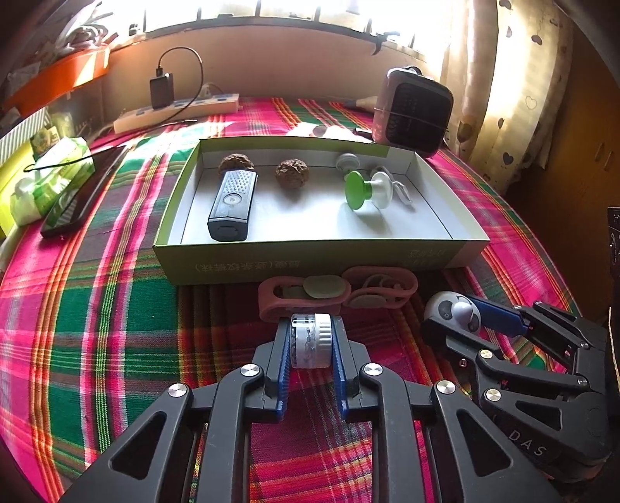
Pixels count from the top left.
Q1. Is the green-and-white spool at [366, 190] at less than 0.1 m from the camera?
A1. No.

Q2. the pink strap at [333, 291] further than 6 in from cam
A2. No.

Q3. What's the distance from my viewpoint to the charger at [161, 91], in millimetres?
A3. 288 mm.

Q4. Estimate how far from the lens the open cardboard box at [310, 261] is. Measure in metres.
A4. 0.135 m.

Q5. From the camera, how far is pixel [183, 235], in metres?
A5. 0.156 m.

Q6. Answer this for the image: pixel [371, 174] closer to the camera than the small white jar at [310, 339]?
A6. No.

